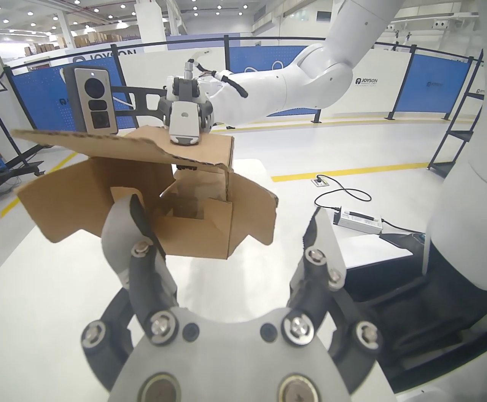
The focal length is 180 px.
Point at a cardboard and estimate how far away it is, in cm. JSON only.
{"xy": [218, 211], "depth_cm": 12.7}
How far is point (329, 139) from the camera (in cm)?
248.4
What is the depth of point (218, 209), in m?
0.13
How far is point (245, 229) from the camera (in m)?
0.12
